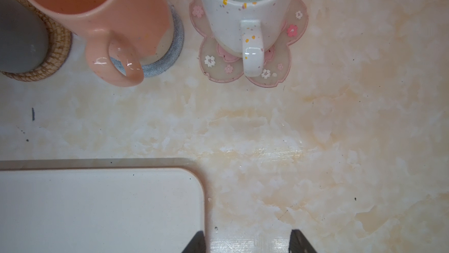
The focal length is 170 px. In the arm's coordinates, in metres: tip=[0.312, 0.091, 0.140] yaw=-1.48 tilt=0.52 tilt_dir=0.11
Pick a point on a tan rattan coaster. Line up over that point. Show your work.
Tan rattan coaster: pixel (57, 53)
Spot straight below the gripper: (246, 189)
Error right in the image ≈ -0.243 m
Error up in the image ≈ 0.163 m
Image right, in the arm's axes = (cos(yaw), sin(yaw)) = (cos(-1.48), sin(-1.48)) = (0.091, -0.996)
Image up, in the arm's axes = (-sin(yaw), cos(yaw)) = (0.996, 0.091)
Move = error right · image right + error up · image up = -0.243 · (0.091, -0.996) + 0.163 · (0.996, 0.091) = (0.140, 0.257) m
Goal = tip + move = (0.312, 0.091) + (0.140, 0.257) = (0.452, 0.348) m
Length of the move = √(0.140² + 0.257²) = 0.293 m
Lined up to begin with (within 0.02 m)? 0.293 ≥ 0.02, so no
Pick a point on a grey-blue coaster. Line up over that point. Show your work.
Grey-blue coaster: pixel (174, 48)
Spot straight below the gripper: (246, 189)
Error right in the image ≈ -0.092 m
Error up in the image ≈ 0.169 m
Image right, in the arm's axes = (cos(yaw), sin(yaw)) = (cos(-1.48), sin(-1.48)) = (0.091, -0.996)
Image up, in the arm's axes = (-sin(yaw), cos(yaw)) = (0.996, 0.091)
Move = error right · image right + error up · image up = -0.092 · (0.091, -0.996) + 0.169 · (0.996, 0.091) = (0.160, 0.107) m
Goal = tip + move = (0.312, 0.091) + (0.160, 0.107) = (0.472, 0.198) m
Length of the move = √(0.160² + 0.107²) = 0.192 m
Lined up to begin with (within 0.02 m)? 0.192 ≥ 0.02, so no
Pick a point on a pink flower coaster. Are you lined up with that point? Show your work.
Pink flower coaster: pixel (281, 48)
Spot straight below the gripper: (246, 189)
Error right in the image ≈ 0.045 m
Error up in the image ≈ 0.172 m
Image right, in the arm's axes = (cos(yaw), sin(yaw)) = (cos(-1.48), sin(-1.48)) = (0.091, -0.996)
Image up, in the arm's axes = (-sin(yaw), cos(yaw)) = (0.996, 0.091)
Move = error right · image right + error up · image up = 0.045 · (0.091, -0.996) + 0.172 · (0.996, 0.091) = (0.175, -0.029) m
Goal = tip + move = (0.312, 0.091) + (0.175, -0.029) = (0.487, 0.062) m
Length of the move = √(0.175² + (-0.029)²) = 0.177 m
Lined up (within 0.02 m)? 0.177 ≥ 0.02, so no
